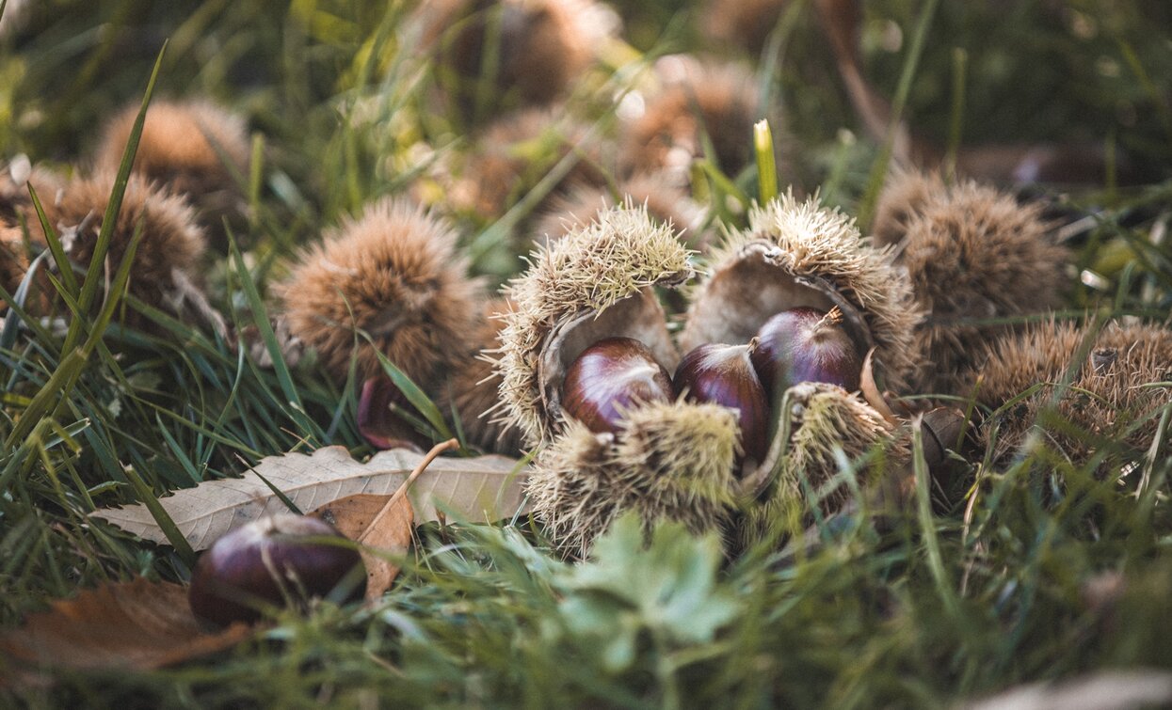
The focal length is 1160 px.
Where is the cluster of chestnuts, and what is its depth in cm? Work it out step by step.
Location: (716, 372)
Edge pixels: (561, 396), (859, 354)
Span in the image = sqrt((859 - 561)^2 + (396 - 354)^2) = 301 px
Real span: about 5.9 cm
Depth = focal length * real span / span in the image = 1160 * 5.9 / 301 = 22.7 cm
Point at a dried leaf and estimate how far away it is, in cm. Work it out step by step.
Location: (329, 485)
Edge pixels: (92, 513), (525, 475)
Span in the image = sqrt((525 - 92)^2 + (513 - 475)^2) = 435 px
Real span: about 9.2 cm
Depth = focal length * real span / span in the image = 1160 * 9.2 / 435 = 24.5 cm
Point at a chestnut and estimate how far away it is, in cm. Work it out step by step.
Location: (272, 568)
Edge pixels: (187, 590), (357, 549)
Span in the image = sqrt((357 - 187)^2 + (590 - 549)^2) = 175 px
Real span: about 3.1 cm
Depth = focal length * real span / span in the image = 1160 * 3.1 / 175 = 20.5 cm
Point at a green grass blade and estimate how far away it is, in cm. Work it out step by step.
Location: (111, 213)
Edge pixels: (70, 348), (163, 43)
Span in the image = sqrt((163 - 70)^2 + (348 - 43)^2) = 319 px
Real span: about 6.7 cm
Depth = focal length * real span / span in the image = 1160 * 6.7 / 319 = 24.4 cm
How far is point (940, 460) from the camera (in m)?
0.236
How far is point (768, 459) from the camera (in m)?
0.218
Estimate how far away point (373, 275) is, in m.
0.269
